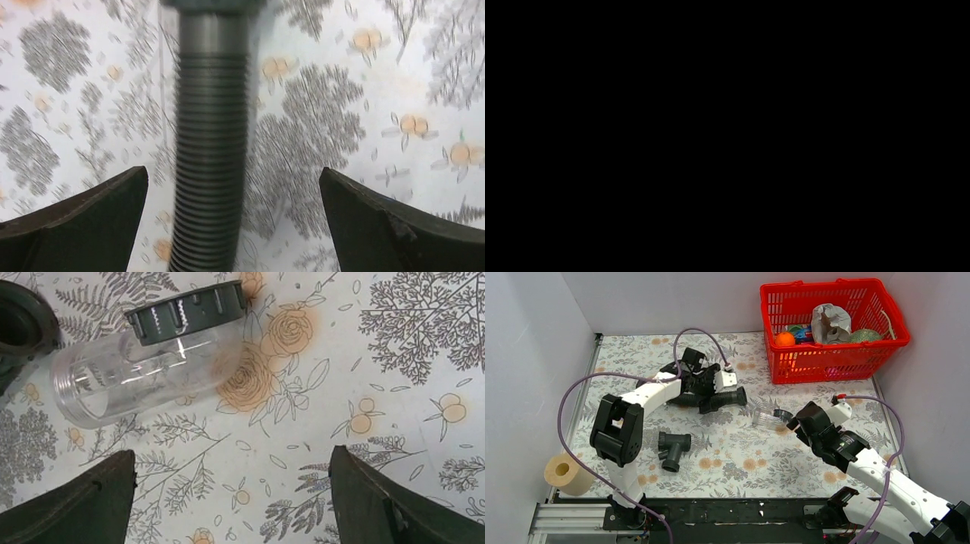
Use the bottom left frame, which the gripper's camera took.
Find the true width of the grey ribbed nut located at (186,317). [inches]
0.8 inches

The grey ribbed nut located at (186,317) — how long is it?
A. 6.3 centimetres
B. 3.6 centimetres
A

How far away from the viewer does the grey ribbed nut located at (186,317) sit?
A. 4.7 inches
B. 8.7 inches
B

